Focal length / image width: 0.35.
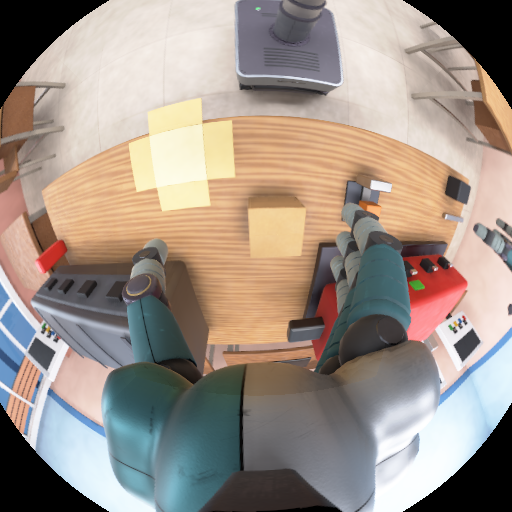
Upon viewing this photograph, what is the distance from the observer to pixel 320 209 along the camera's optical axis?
16.24 inches

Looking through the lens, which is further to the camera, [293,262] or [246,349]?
[246,349]

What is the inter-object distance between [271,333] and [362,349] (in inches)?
28.53

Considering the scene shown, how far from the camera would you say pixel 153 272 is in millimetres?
140

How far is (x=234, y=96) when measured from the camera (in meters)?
0.754

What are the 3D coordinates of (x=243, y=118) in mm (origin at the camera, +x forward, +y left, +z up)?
(291, 26, 285)

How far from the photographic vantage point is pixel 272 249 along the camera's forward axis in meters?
0.373

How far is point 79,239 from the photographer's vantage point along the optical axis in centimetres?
41.4

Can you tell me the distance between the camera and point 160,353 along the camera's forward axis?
74mm

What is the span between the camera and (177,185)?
363mm

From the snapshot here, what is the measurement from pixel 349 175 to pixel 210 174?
0.329 m

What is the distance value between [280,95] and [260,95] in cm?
12.1

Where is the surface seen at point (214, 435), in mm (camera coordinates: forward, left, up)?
(21, 8, -34)

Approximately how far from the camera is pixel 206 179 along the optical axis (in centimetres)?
36.0

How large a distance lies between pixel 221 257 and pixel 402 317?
45.7 cm

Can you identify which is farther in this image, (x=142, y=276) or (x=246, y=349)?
(x=246, y=349)

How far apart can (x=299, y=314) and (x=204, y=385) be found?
0.659 meters

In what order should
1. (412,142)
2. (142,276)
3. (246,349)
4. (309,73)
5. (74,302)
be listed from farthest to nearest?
(246,349)
(412,142)
(309,73)
(74,302)
(142,276)

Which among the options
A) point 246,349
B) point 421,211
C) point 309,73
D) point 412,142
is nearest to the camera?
point 421,211

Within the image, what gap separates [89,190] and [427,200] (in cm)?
107.5

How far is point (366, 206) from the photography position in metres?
0.346

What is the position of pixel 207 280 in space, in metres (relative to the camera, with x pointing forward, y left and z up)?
(0.526, 0.148, -0.075)
